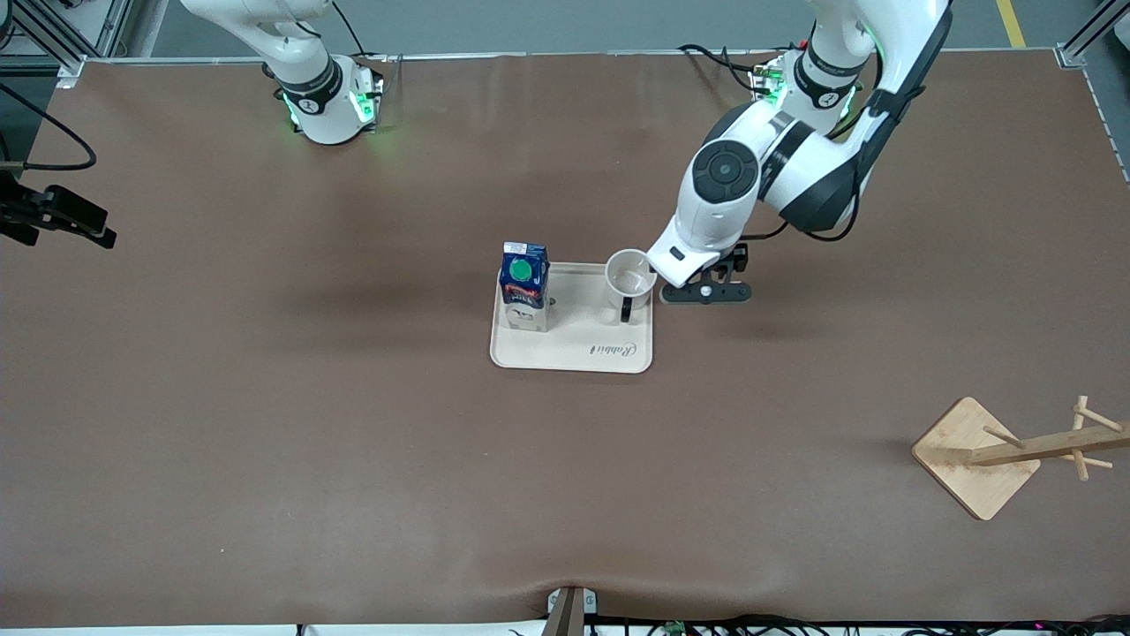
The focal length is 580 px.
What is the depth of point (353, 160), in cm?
127.3
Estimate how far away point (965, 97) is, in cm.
130.5
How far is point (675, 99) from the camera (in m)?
1.31
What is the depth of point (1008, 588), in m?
0.95
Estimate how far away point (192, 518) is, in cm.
101.4
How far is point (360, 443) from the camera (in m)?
1.06
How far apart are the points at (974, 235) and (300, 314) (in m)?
1.36
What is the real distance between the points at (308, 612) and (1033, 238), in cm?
153.1
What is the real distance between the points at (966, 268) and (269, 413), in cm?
137.3
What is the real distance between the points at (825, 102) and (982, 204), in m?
0.40
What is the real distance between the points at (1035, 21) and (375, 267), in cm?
287.9
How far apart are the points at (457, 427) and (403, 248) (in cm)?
39.1
